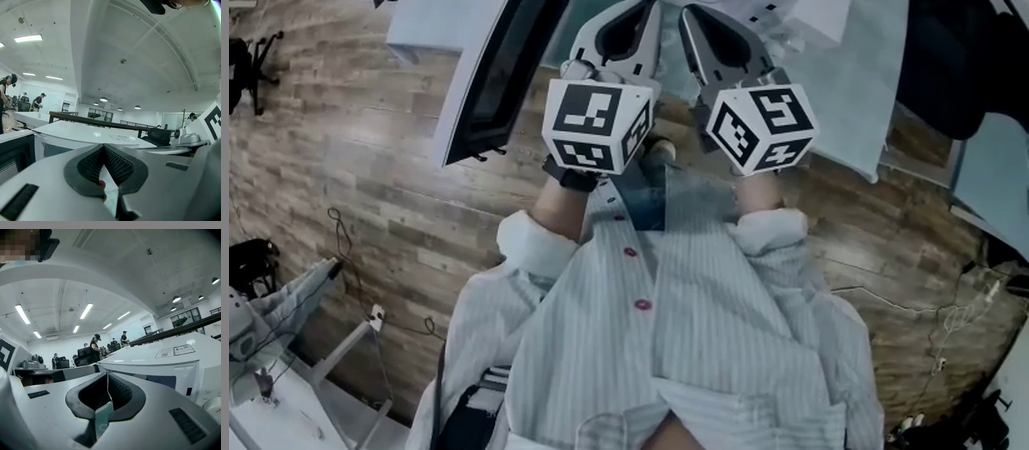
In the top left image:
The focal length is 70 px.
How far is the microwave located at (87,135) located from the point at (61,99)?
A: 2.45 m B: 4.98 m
B

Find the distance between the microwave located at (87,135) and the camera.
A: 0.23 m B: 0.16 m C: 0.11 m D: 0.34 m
A

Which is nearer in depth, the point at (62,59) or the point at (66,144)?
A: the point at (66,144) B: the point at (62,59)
A

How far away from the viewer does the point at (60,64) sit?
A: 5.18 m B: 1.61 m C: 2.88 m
C

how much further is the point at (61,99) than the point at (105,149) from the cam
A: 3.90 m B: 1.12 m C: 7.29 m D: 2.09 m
A

